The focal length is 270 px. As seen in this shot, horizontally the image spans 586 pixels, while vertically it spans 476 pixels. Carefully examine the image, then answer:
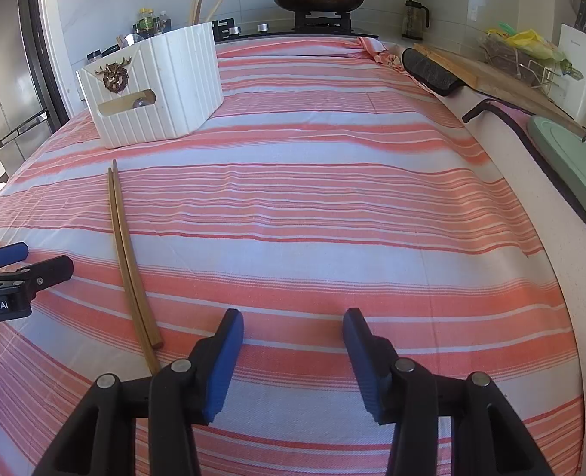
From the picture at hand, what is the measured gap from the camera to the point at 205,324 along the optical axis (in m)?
0.123

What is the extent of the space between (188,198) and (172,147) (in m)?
0.099

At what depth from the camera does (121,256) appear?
15.2 centimetres

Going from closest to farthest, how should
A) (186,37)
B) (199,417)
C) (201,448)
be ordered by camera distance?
1. (199,417)
2. (201,448)
3. (186,37)

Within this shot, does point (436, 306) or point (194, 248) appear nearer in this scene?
point (436, 306)

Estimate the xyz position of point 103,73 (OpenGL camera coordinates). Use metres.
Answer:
(-0.211, 0.186, -0.194)

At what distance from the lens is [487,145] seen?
0.654ft

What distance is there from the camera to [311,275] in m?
0.140

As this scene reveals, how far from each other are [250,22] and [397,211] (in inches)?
48.22

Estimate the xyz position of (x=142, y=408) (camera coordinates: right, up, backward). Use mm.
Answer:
(-47, -53, -59)

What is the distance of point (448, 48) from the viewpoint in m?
0.563

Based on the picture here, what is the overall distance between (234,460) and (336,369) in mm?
62

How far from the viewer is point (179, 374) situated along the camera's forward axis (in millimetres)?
68

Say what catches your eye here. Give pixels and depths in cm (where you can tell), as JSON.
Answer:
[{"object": "chopsticks", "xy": [129, 248], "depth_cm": 15.6}, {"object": "wooden board", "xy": [481, 72], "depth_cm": 23.4}, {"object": "red-and-white striped cloth", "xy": [339, 188], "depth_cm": 18.6}, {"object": "holder", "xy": [154, 90], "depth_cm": 21.8}, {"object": "knife block", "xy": [584, 68]}]

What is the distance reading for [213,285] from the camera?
0.456ft

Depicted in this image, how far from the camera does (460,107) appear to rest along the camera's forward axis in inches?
9.58

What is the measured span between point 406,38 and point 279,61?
0.692 meters

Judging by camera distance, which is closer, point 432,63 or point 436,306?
point 436,306
